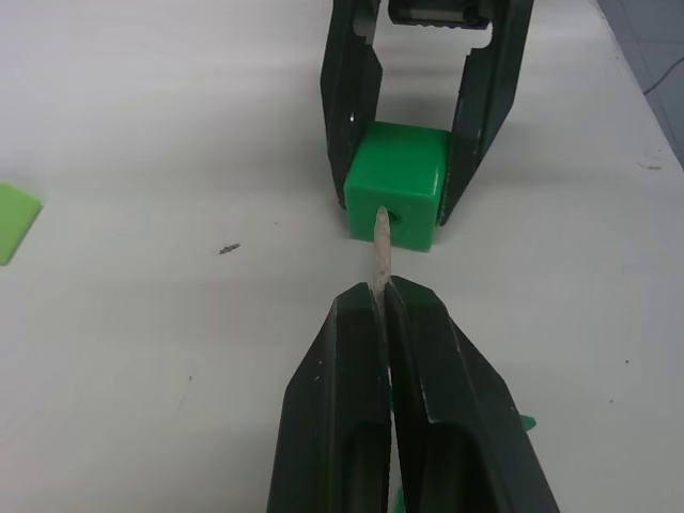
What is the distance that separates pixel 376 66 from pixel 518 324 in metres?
0.095

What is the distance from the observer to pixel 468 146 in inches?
4.81

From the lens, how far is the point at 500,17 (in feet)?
0.391

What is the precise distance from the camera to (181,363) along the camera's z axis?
0.125m

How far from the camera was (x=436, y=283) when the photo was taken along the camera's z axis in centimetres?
13.3

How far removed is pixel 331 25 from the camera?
0.130 metres

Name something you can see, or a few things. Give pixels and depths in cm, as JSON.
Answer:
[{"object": "dark green block", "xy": [394, 199], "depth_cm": 12.4}]

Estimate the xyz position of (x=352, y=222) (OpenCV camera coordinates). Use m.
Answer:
(0.003, -0.011, 0.138)

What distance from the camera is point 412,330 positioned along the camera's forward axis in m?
0.071

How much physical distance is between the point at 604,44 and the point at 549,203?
0.106 meters

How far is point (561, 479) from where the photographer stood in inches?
3.95

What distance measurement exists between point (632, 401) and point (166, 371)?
0.424 feet

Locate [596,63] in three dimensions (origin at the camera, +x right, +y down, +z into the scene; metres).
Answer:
(0.114, -0.087, 0.186)

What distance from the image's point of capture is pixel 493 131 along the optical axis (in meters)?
0.122

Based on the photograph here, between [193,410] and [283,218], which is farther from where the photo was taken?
[283,218]

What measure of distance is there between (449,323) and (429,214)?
58mm

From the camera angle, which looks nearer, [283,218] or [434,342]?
[434,342]

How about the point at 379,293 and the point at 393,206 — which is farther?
the point at 393,206
